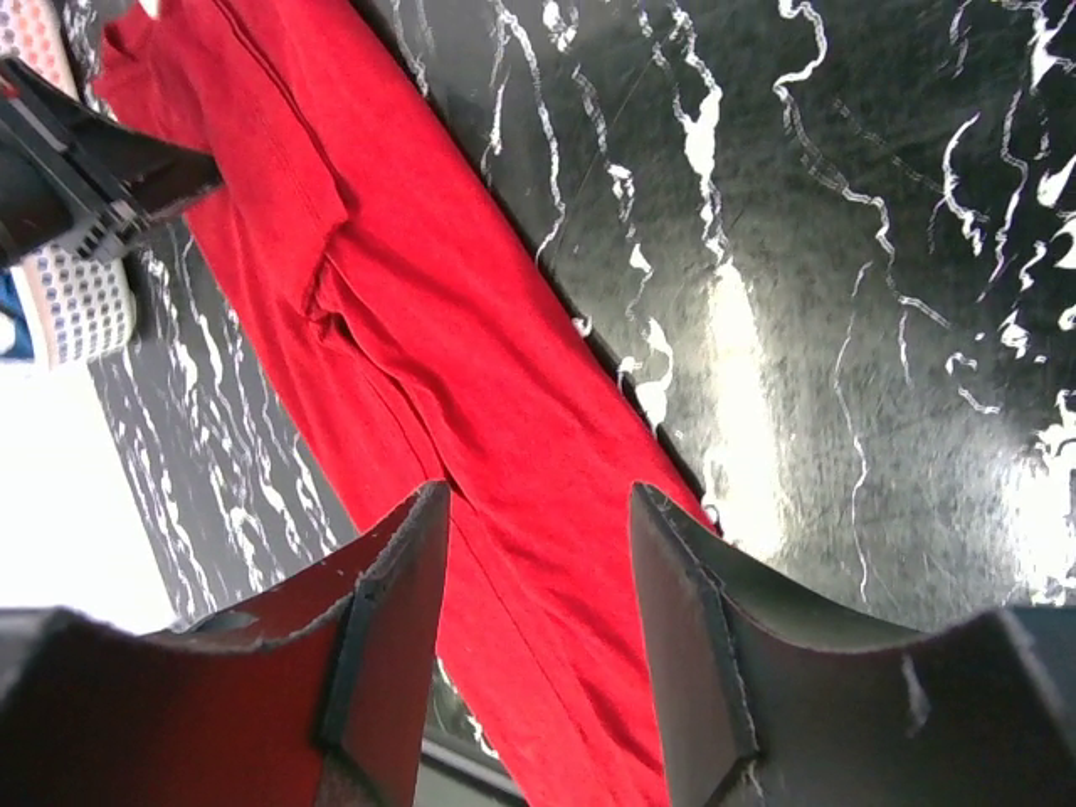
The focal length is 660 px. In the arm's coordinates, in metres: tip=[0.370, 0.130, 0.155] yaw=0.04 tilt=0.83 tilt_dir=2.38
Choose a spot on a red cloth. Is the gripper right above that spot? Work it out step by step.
Red cloth: at (424, 357)
Where the gripper would land: (762, 369)
Gap right in the image ≈ -0.178 m
Gap up in the image ≈ -0.017 m
Image right, in the arm's axes = (cos(yaw), sin(yaw)) = (cos(0.04), sin(0.04)) = (0.999, 0.040)
Image up, in the arm's axes = (-sin(yaw), cos(yaw)) = (-0.040, 0.999)
Move = gap right × image right + gap up × image up = -0.178 × (0.999, 0.040) + (-0.017) × (-0.040, 0.999) = (-0.177, -0.024) m
New position = tip + move = (0.370, 0.130) + (-0.177, -0.024) = (0.193, 0.106) m
Distance to move = √((-0.177)² + (-0.024)²) = 0.179 m
Lined up (within 0.02 m)? 0.179 ≥ 0.02, so no
